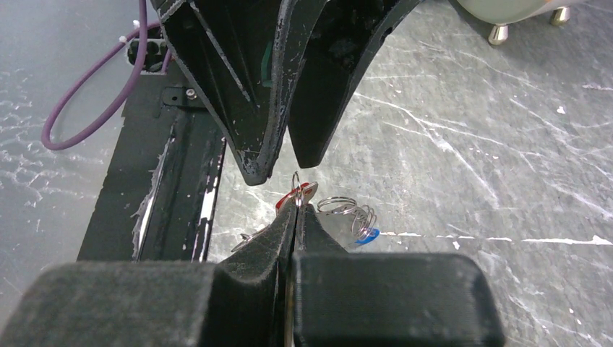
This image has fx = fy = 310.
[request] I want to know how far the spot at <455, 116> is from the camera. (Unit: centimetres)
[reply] 40.2 cm.
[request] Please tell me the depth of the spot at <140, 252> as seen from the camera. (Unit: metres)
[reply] 0.300 m.
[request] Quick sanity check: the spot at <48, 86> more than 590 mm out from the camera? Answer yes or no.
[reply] No.
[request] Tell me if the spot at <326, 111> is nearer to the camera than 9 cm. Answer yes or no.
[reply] No.
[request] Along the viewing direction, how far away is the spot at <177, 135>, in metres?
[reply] 0.359 m.
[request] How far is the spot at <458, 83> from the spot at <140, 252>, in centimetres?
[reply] 43.6 cm.
